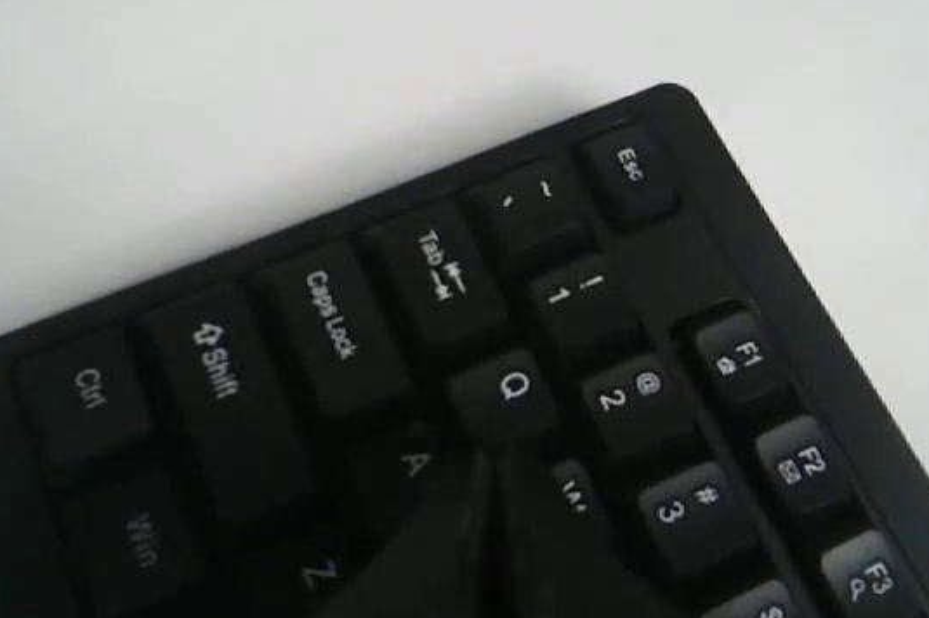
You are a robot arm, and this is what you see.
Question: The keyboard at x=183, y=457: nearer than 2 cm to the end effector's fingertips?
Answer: no

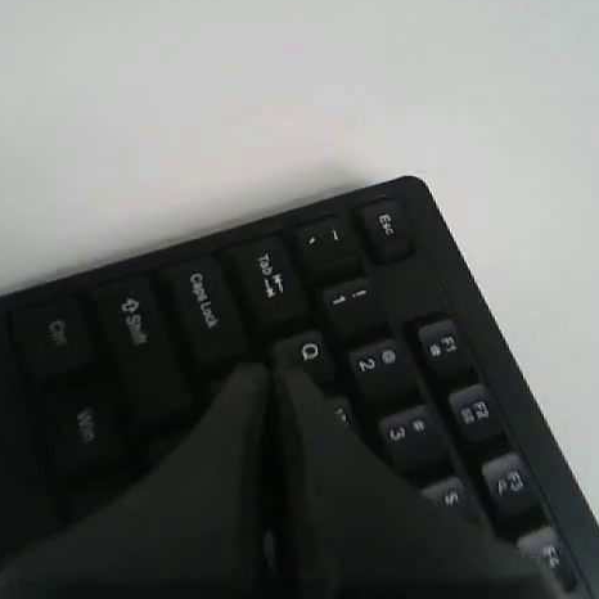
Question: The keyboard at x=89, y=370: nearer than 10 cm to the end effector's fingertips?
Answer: yes

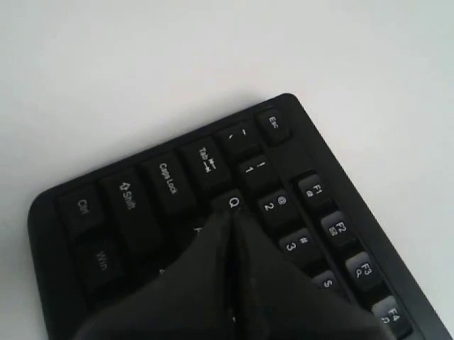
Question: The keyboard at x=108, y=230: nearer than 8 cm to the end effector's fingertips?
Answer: yes

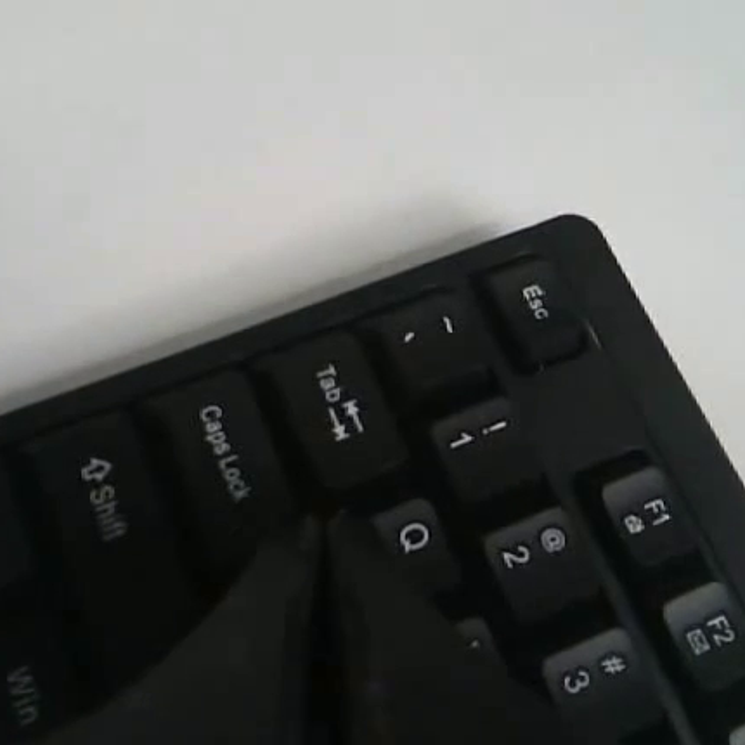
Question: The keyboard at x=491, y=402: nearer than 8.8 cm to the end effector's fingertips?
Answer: yes

